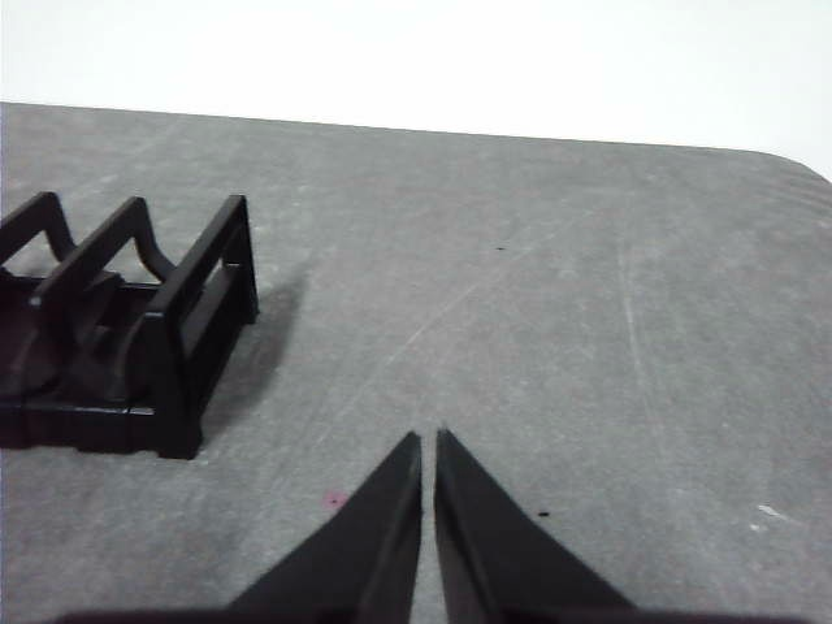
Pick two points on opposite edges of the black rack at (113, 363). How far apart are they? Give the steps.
True size ≈ 12.9 cm
Opposite edges: (126, 452), (129, 200)
Apparent size = √((129 - 126)² + (452 - 200)²) = 252 px
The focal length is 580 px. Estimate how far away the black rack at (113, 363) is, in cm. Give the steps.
Distance = focal length · true size / apparent size = 580 · 12.9 / 252 = 29.7 cm
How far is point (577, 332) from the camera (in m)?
0.369
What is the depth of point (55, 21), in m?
0.637
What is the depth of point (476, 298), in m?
0.394
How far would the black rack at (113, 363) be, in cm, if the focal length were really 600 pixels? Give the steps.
Distance = focal length · true size / apparent size = 600 · 12.9 / 252 = 30.7 cm
